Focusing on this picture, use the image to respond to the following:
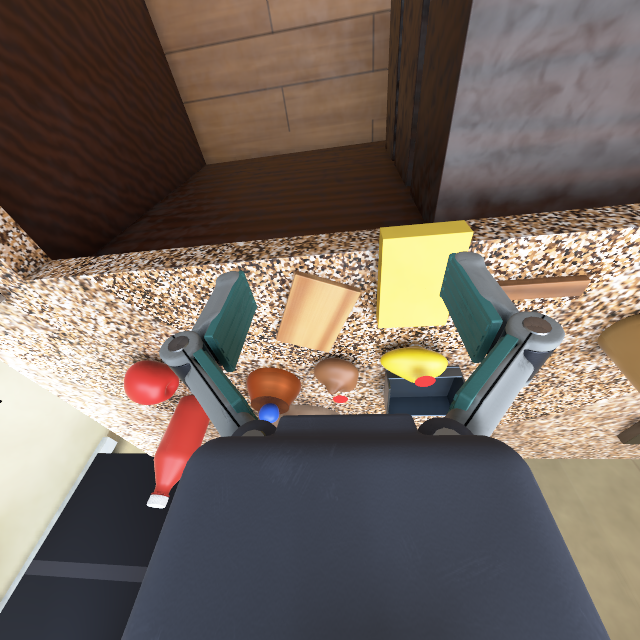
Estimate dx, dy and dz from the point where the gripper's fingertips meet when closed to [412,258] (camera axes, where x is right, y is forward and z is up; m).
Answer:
(0.101, 0.190, 0.056)

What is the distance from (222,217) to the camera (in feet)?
2.182

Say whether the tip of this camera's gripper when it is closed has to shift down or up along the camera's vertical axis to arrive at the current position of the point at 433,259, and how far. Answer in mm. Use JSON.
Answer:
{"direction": "up", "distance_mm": 54}

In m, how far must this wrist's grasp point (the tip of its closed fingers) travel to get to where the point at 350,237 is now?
0.271

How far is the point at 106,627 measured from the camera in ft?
2.567

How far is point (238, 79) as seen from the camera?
3.031ft

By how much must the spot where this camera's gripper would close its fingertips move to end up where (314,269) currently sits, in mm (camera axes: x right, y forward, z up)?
(-20, 244, 53)

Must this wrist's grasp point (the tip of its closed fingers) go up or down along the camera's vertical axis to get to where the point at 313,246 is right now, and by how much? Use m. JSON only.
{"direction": "up", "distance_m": 0.085}

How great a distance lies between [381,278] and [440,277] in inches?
2.94

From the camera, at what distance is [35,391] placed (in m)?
1.262

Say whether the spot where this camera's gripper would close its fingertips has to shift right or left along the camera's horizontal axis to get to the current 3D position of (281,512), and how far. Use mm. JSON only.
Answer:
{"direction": "left", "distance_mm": 19}

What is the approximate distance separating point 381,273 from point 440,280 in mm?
78

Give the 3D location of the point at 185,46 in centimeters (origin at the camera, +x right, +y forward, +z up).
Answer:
(-44.2, 87.3, 89.8)

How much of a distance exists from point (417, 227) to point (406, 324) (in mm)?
145

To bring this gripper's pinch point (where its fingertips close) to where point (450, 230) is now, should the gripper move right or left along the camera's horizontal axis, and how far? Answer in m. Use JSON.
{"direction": "right", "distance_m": 0.138}

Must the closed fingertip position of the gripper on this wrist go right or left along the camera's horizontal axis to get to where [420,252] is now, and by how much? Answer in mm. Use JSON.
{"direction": "right", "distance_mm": 108}

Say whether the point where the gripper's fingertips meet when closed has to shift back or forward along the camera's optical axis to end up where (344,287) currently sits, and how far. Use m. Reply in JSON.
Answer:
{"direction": "forward", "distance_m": 0.252}

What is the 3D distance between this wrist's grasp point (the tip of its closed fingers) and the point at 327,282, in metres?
0.250

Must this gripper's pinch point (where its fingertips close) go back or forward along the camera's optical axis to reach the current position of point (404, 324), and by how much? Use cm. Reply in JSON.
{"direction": "forward", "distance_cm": 26.9}

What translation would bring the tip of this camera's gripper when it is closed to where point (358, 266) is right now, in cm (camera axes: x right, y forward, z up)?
(4.2, 23.7, 5.5)
